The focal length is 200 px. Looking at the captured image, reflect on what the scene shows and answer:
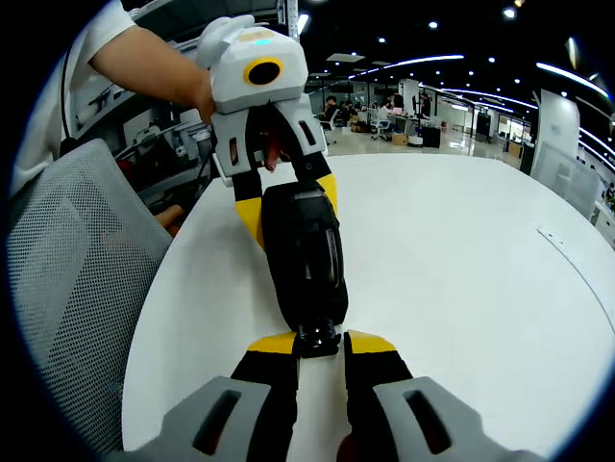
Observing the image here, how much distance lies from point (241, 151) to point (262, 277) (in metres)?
0.11

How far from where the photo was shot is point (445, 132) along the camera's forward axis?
3.98 meters

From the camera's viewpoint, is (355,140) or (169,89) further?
(355,140)

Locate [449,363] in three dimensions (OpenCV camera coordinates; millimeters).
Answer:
(91, 86, 96)

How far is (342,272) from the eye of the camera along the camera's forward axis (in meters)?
0.12

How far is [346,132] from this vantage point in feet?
15.32

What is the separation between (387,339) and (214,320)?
133 mm

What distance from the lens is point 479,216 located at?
0.24 metres

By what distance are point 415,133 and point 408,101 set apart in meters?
1.42

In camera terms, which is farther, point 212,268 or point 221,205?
point 221,205

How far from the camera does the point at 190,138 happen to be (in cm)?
89.5

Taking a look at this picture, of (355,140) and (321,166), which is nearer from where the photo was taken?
(321,166)

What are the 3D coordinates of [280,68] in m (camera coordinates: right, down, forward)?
(-0.026, -0.120, 0.109)

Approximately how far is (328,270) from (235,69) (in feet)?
0.49

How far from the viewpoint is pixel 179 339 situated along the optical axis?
0.12 metres

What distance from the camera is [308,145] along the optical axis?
0.532ft

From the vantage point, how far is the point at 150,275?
191 millimetres

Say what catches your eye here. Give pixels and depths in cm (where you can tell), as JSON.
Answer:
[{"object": "small metal hook", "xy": [318, 340], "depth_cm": 10.9}, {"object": "grey mesh chair", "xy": [66, 289]}, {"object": "case", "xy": [306, 256], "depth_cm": 11.0}]
